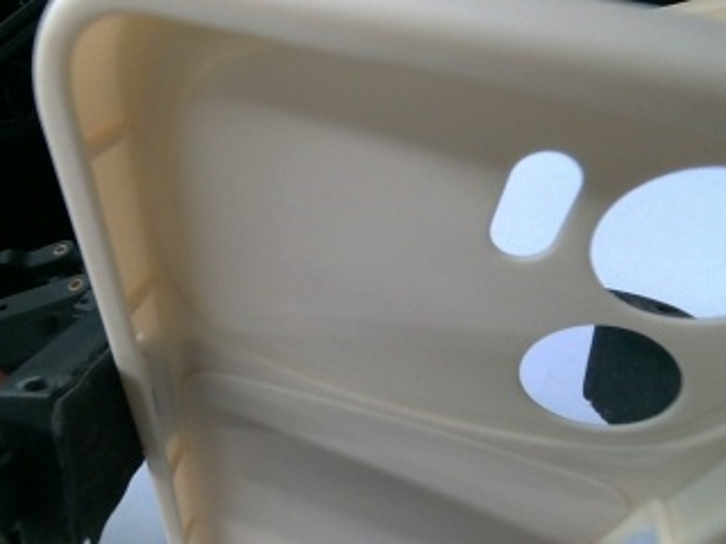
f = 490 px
Input: How far from the camera would you say point (x=180, y=332) is? (in cm) Return JSON.
Output: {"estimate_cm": 7.6}
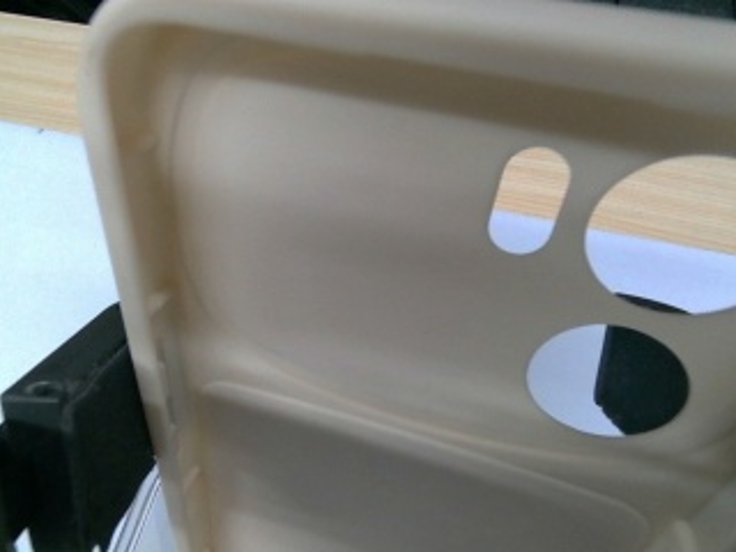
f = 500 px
Input: How far from the camera would you say point (x=35, y=327) is? (in cm) Return JSON.
Output: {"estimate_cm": 18.5}
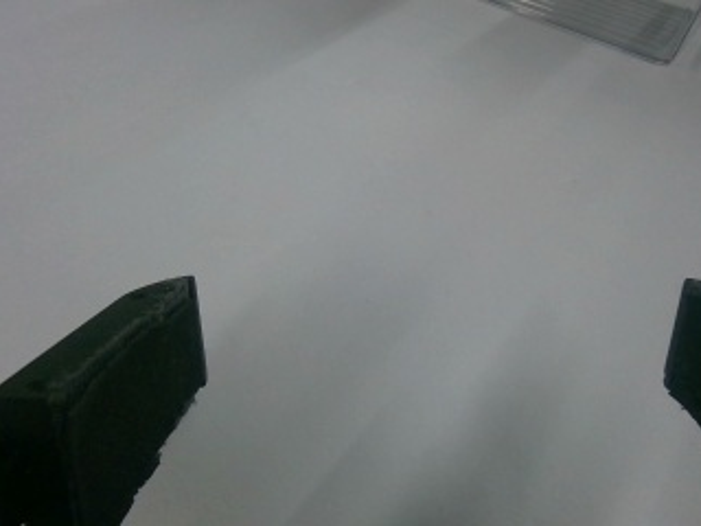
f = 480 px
Input: How far from the camera would you say point (x=594, y=430) is? (in cm) Return JSON.
Output: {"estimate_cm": 14.6}
